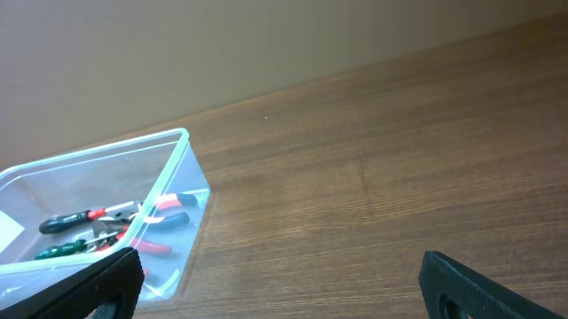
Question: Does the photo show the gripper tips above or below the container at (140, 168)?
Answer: below

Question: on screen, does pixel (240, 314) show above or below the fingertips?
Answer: below

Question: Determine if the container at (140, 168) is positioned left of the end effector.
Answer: yes

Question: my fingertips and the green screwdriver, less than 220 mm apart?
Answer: no

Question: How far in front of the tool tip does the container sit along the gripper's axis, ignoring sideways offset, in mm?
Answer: 283 mm

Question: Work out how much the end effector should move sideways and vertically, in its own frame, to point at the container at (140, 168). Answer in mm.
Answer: left by 197 mm and down by 107 mm

